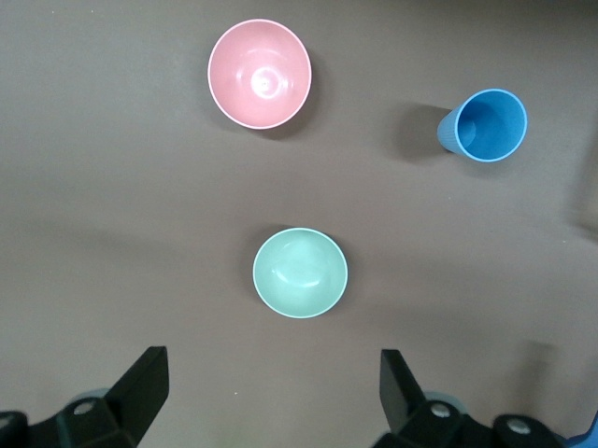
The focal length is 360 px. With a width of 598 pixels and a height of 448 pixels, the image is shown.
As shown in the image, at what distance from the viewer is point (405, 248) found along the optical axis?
549 millimetres

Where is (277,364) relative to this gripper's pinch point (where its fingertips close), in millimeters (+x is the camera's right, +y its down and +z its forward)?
(-30, 171, 434)

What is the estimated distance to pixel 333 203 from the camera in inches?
21.34

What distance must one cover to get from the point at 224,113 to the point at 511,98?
0.349 metres

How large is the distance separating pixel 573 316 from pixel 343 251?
0.372 metres

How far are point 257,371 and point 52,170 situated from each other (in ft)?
1.490

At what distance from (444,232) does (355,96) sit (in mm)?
240

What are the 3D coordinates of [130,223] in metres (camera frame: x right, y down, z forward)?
(-0.267, -0.003, 0.562)

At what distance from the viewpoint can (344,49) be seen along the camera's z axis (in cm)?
49.9

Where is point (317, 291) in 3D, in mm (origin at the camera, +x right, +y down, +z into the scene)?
(24, 102, 556)

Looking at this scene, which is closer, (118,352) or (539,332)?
(539,332)

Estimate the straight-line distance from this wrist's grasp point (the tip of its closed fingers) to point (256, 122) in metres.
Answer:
0.391

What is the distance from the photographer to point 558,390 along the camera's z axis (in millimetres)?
579

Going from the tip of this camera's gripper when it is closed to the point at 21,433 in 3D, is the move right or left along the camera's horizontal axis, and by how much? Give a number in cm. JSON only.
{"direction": "left", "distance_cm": 6.6}

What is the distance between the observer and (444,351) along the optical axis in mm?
577

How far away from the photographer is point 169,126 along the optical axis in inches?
20.92

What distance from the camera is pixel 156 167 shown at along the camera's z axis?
0.544 meters

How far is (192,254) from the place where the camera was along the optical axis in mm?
567

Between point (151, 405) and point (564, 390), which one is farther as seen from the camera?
point (564, 390)

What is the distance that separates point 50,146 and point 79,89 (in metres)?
0.099

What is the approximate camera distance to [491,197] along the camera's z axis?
1.731ft

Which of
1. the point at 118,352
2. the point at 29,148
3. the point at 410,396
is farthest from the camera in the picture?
the point at 118,352

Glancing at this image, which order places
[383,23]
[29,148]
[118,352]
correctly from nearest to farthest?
[383,23] < [29,148] < [118,352]

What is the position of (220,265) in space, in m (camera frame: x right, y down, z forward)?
(-0.128, 0.063, 0.569)

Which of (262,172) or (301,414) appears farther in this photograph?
(301,414)

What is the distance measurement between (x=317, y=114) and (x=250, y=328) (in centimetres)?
35.0

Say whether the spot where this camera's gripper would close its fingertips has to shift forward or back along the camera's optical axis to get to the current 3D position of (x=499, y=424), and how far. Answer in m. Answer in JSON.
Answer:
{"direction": "back", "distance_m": 0.067}
